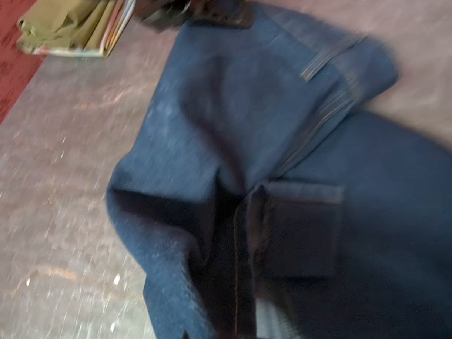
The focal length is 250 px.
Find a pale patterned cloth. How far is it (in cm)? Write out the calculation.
Location: (117, 30)
Endpoints: (20, 17), (129, 19)
Size in the image = sqrt((129 - 20)**2 + (19 - 17)**2) = 109 px
True size ~ 21.9 cm
Depth = focal length * true size / size in the image = 250 * 21.9 / 109 = 50.2 cm
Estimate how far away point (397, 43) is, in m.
0.247
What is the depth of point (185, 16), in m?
0.210
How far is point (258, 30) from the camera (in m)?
0.248
